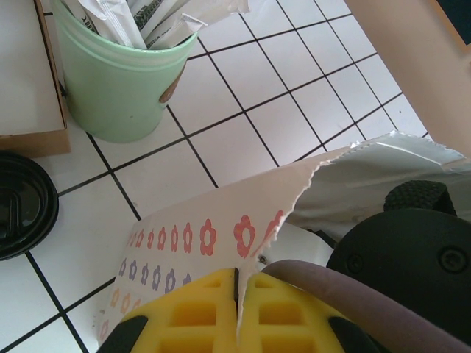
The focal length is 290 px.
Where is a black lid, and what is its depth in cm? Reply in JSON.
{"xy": [28, 194], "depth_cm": 25.8}
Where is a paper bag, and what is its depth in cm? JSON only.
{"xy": [221, 228], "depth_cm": 12.2}
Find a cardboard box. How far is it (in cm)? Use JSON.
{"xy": [41, 117], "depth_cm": 27.4}
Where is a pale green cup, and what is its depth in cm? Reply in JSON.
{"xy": [118, 90], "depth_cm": 23.4}
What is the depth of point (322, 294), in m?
0.068
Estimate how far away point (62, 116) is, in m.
0.282
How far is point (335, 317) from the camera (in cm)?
6.4
